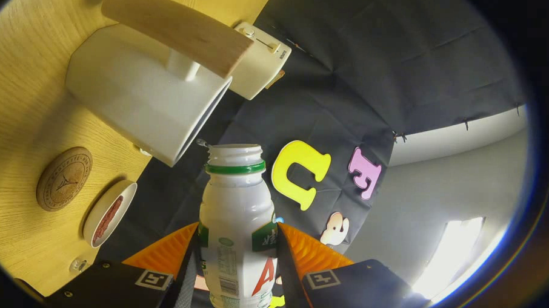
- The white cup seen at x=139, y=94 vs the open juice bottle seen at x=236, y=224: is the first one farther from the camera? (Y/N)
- N.
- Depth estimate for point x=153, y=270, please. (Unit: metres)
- About 0.068 m.
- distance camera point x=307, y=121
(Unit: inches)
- About 33.3 in.
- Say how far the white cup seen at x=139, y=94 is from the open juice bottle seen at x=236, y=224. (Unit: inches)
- About 3.7 in.
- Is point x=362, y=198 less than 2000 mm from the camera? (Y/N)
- Y.
